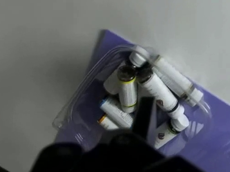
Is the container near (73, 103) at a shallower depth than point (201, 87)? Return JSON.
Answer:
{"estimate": false}
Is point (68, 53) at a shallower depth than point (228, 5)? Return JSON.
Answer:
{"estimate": false}
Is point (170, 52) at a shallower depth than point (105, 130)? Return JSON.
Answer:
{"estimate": true}
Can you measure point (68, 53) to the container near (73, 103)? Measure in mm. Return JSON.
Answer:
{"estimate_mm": 79}
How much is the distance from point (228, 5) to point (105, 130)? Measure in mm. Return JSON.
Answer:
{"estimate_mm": 252}
